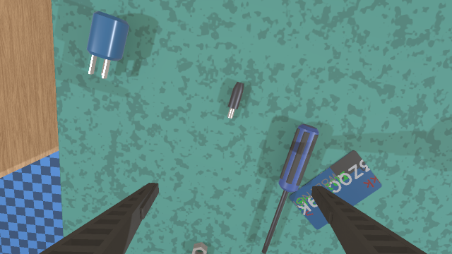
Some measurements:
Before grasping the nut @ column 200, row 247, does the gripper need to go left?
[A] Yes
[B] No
A
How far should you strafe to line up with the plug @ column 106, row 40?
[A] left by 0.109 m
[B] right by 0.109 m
A
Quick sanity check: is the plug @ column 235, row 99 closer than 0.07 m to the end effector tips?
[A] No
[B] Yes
A
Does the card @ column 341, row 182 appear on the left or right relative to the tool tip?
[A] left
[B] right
B
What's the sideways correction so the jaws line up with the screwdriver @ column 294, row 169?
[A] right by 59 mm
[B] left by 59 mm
A
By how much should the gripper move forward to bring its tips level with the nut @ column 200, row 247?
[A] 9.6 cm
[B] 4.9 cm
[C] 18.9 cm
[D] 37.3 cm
A
